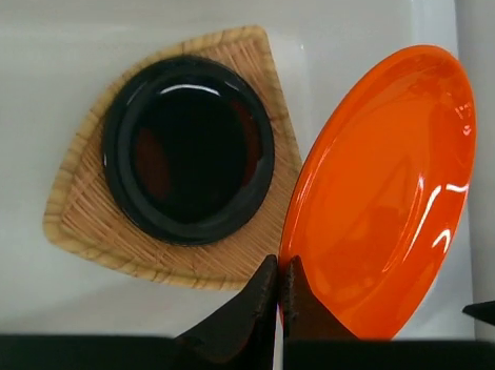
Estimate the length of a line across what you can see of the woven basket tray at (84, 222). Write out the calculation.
Physical size ≈ 20.0 cm
Opposite edges: (148, 278), (215, 33)
Size in the image = √((215 - 148)² + (278 - 33)²) = 254 px
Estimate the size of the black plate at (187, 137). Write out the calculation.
Physical size ≈ 14.8 cm
Opposite edges: (187, 56), (187, 244)
Size in the image = 244 - 56 = 188 px
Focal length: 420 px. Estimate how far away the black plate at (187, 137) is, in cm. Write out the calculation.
Depth = focal length · physical size / size in the image = 420 · 14.8 / 188 = 33.1 cm
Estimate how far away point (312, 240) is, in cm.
17.4
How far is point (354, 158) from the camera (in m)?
0.176
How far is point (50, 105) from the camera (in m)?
0.285
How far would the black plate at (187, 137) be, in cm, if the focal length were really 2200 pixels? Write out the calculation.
Depth = focal length · physical size / size in the image = 2200 · 14.8 / 188 = 173.2 cm
